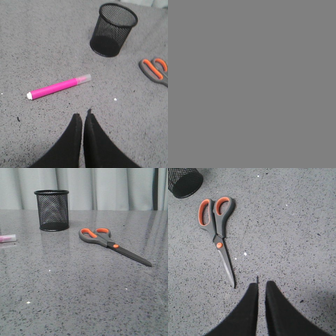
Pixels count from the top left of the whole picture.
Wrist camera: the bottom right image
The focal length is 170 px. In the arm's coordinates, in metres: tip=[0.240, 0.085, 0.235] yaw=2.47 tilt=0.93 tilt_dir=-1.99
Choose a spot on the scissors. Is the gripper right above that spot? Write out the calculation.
Scissors: pixel (216, 233)
Going straight down, the gripper lands at: (295, 318)
Offset right in the picture ≈ -0.119 m
Offset up in the picture ≈ 0.150 m
Picture right, in the arm's axes = (cos(yaw), sin(yaw)) = (cos(2.47), sin(2.47)) = (-0.783, 0.622)
Picture up, in the arm's axes = (-sin(yaw), cos(yaw)) = (-0.622, -0.783)
Move = offset right * picture right + offset up * picture up = -0.119 * (-0.783, 0.622) + 0.150 * (-0.622, -0.783) = (0.000, -0.191) m
New position = tip + move = (0.240, 0.085) + (0.000, -0.191) = (0.240, -0.106) m
Distance to move = sqrt(0.000^2 + (-0.191)^2) = 0.191 m
Lined up (within 0.02 m)? 0.191 >= 0.02, so no
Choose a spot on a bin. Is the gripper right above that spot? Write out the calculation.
Bin: pixel (179, 179)
Going straight down, the gripper lands at: (295, 318)
Offset right in the picture ≈ -0.212 m
Offset up in the picture ≈ 0.297 m
Picture right, in the arm's axes = (cos(yaw), sin(yaw)) = (cos(2.47), sin(2.47)) = (-0.783, 0.622)
Picture up, in the arm's axes = (-sin(yaw), cos(yaw)) = (-0.622, -0.783)
Move = offset right * picture right + offset up * picture up = -0.212 * (-0.783, 0.622) + 0.297 * (-0.622, -0.783) = (-0.019, -0.364) m
New position = tip + move = (0.240, 0.085) + (-0.019, -0.364) = (0.221, -0.279) m
Distance to move = sqrt((-0.019)^2 + (-0.364)^2) = 0.364 m
Lined up (within 0.02 m)? 0.364 >= 0.02, so no
